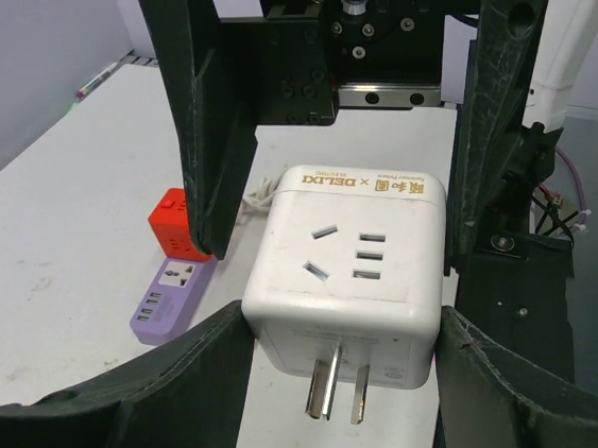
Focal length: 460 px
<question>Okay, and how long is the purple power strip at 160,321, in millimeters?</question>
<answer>104 mm</answer>
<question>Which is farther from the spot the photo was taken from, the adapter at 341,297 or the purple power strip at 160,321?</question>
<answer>the purple power strip</answer>
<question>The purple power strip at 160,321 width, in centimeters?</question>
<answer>5.7 cm</answer>
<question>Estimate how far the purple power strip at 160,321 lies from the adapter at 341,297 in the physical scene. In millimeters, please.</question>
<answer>427 mm</answer>
